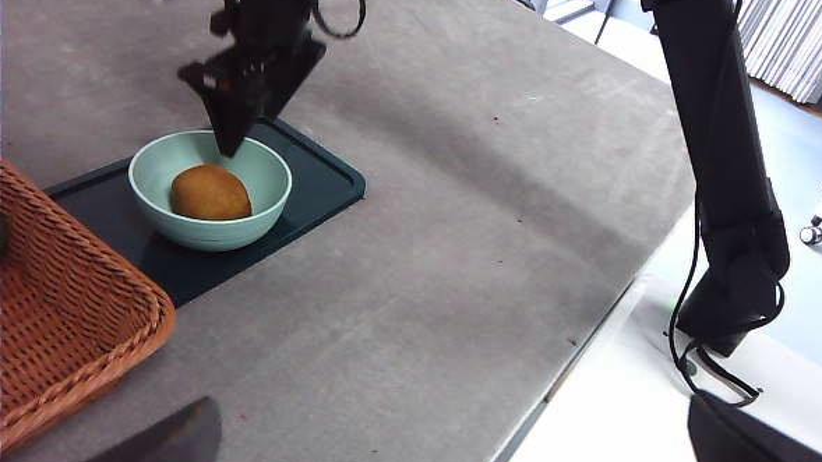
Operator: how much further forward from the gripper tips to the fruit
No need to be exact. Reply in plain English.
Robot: Along the tool axis, the fruit sits beyond the tool tip by 0.39 m.
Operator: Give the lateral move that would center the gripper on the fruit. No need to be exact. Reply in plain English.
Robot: Taken left-right from the claw, the fruit is located 0.20 m left.
